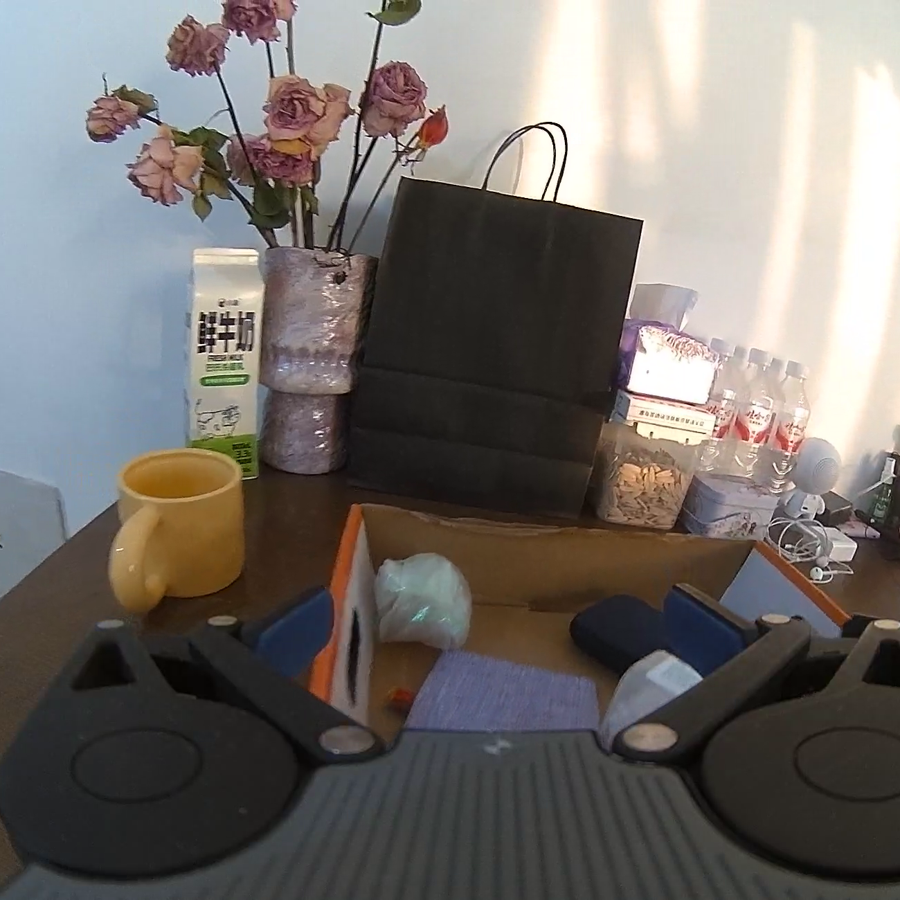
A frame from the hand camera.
Question: If someone claimed the yellow mug is larger than the black paper bag seen at column 482, row 398, would they be in error?
Answer: yes

Question: Which item needs a wide doorway for the arm to carry it through, the black paper bag seen at column 482, row 398 or the yellow mug?
Answer: the black paper bag

Question: From which side should air be blown at the yellow mug to move it toward the photo's middle, right or left?
Answer: left

